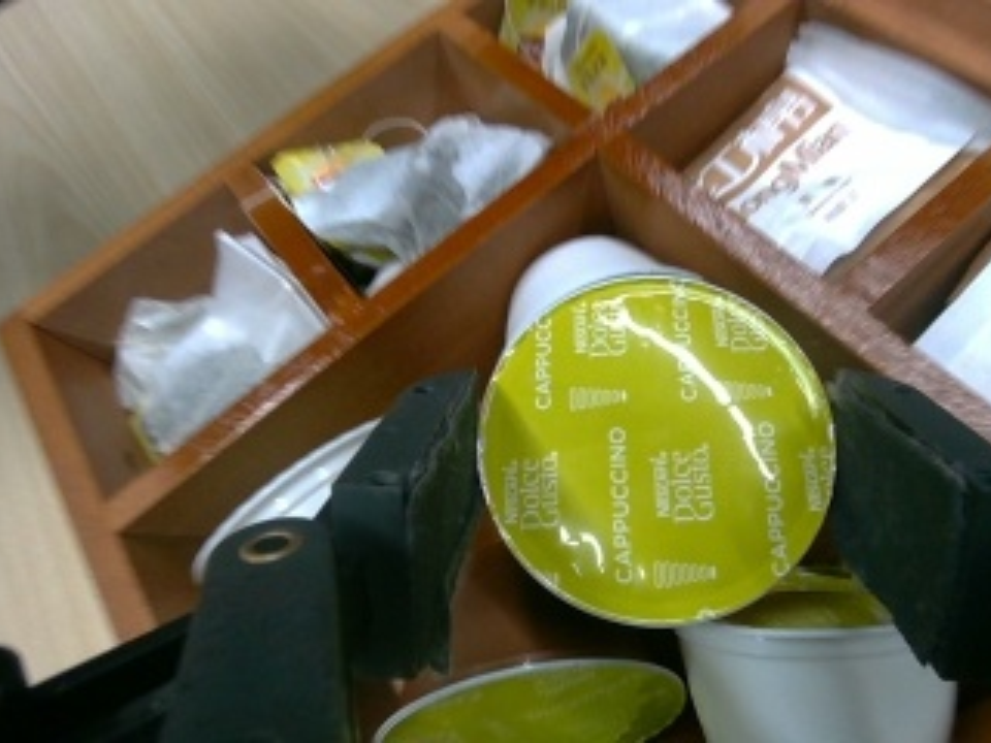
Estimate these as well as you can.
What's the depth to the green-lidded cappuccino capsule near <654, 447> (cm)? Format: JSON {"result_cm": 8.8}
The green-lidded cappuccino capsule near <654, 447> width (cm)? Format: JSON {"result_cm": 4.7}
